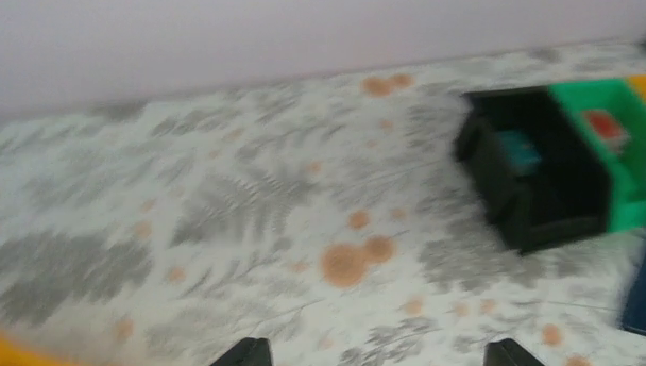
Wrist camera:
<question>In this image, is the spot at pixel (639, 290) over 8.3 cm away from the camera?</question>
<answer>Yes</answer>
<question>Relative to the camera, is the spot at pixel (534, 54) farther off than the spot at pixel (379, 121)?</question>
<answer>Yes</answer>
<question>Along the viewing direction, how far away is the spot at pixel (155, 173)? (in cm)</question>
<answer>Seen from the camera, the spot at pixel (155, 173) lies at a depth of 49.1 cm.</answer>
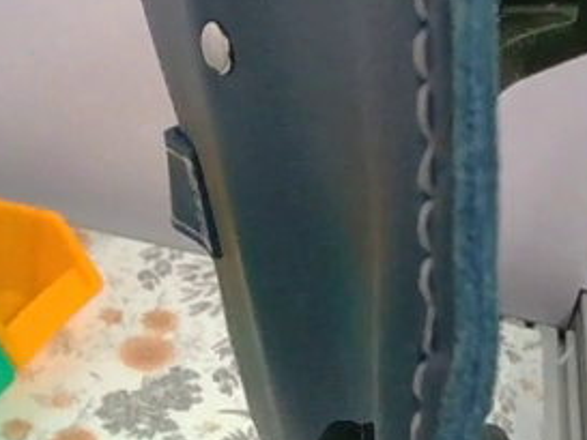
<question>In this image, is the spot at pixel (474, 159) over 10 cm away from the camera?</question>
<answer>No</answer>
<question>Relative to the camera, is the spot at pixel (87, 348) farther off than the spot at pixel (134, 222)?</question>
<answer>No</answer>
<question>Along the viewing direction, how far away is the spot at pixel (342, 174)? (in cm)</question>
<answer>Seen from the camera, the spot at pixel (342, 174) lies at a depth of 9.2 cm.</answer>
